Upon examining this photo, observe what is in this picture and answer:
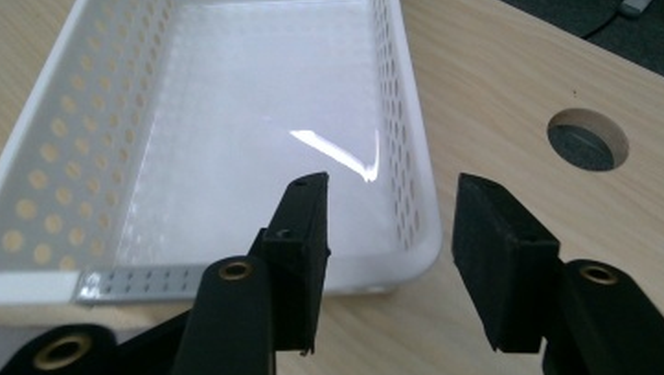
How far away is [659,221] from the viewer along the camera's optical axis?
0.21 metres

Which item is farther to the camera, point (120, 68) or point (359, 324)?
point (120, 68)

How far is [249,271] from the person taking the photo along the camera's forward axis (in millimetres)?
69

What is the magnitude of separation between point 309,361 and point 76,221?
136 mm

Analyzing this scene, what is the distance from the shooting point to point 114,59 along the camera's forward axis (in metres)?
0.24

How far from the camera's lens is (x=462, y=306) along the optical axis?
0.20 metres

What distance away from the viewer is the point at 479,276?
8.3 cm

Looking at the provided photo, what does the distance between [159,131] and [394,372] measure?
205 mm

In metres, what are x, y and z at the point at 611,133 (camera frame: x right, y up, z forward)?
(0.185, 0.036, 0.253)

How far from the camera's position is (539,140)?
0.804ft

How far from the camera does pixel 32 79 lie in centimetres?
29.6

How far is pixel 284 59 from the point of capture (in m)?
0.29

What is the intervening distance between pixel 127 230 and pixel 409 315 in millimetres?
164

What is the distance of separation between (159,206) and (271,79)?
11.4 cm

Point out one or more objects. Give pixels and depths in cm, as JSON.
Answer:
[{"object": "basket", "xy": [63, 138], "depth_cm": 20.1}]

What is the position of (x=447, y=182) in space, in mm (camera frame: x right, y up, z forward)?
(69, 3, 235)

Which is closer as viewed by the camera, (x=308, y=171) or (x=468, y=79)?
(x=308, y=171)
